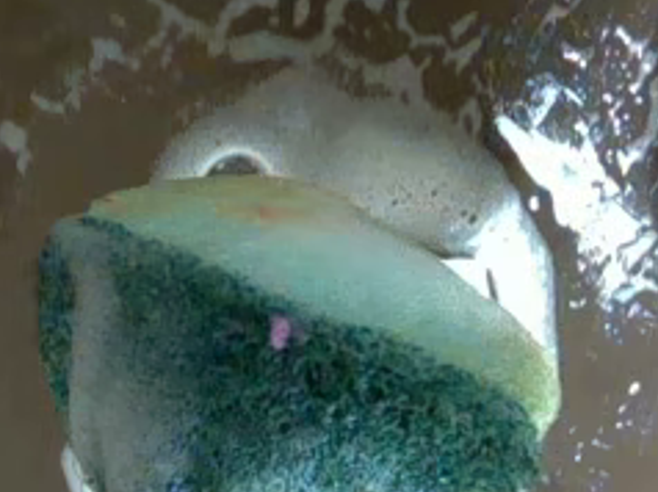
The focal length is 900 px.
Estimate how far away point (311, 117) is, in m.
0.193
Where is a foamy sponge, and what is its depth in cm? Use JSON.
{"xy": [311, 396], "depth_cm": 7.8}
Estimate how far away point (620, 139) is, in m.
0.229
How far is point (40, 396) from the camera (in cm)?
19.7
